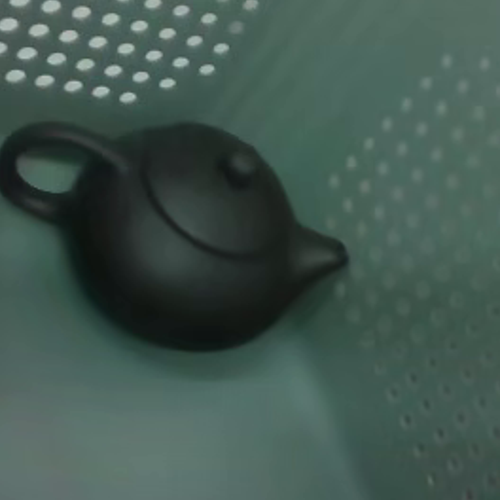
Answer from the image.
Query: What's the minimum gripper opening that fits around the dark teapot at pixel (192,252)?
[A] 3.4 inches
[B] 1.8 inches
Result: A
